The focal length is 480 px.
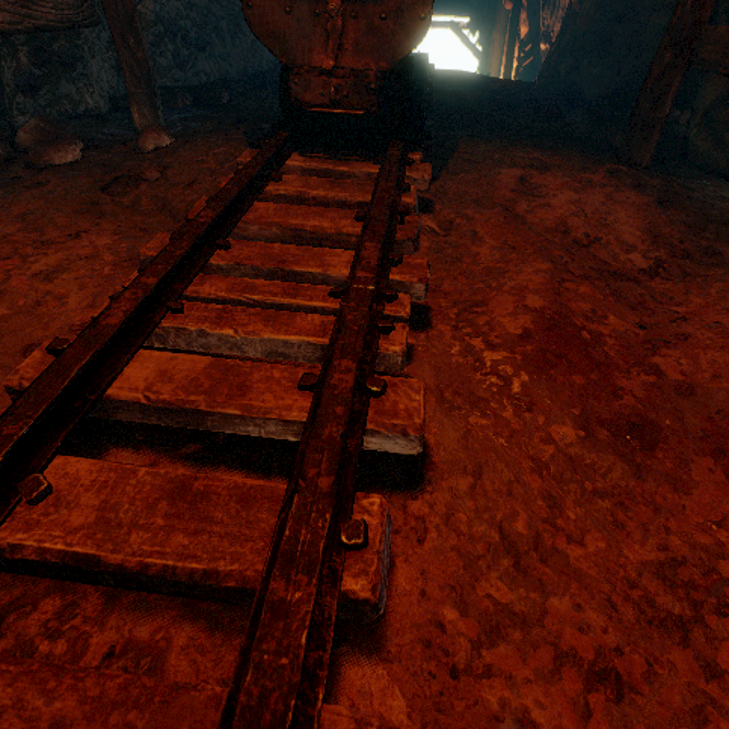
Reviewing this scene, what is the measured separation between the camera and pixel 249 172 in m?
2.41

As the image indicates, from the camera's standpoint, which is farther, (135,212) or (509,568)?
(135,212)

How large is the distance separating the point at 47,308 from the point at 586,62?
680 cm

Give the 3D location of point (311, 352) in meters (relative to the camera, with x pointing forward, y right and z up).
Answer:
(1.59, -0.17, 0.05)

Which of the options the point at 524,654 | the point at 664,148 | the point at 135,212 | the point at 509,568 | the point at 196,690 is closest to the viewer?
the point at 196,690

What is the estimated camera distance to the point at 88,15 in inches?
139

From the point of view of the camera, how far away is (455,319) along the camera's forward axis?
7.00 feet

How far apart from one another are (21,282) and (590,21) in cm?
702

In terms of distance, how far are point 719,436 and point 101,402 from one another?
187 cm

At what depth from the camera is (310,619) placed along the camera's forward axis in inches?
33.0

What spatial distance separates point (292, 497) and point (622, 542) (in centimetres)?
91

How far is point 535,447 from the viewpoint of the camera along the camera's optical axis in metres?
1.53

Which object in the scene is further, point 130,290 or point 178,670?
point 130,290

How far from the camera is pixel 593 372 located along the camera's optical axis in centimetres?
179

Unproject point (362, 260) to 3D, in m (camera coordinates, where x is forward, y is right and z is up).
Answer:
(1.77, 0.00, 0.39)

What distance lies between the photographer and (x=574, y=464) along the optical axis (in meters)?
1.49

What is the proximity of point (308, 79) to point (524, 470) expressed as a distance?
2329 millimetres

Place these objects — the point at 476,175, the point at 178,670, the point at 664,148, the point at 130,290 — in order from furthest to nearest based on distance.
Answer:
the point at 664,148 > the point at 476,175 > the point at 130,290 > the point at 178,670

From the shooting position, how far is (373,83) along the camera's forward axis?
2.55 meters

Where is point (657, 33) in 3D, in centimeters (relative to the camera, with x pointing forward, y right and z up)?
(493, 315, 356)

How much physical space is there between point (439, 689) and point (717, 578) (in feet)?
2.52

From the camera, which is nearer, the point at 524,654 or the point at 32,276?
the point at 524,654

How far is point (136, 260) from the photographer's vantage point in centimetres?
236
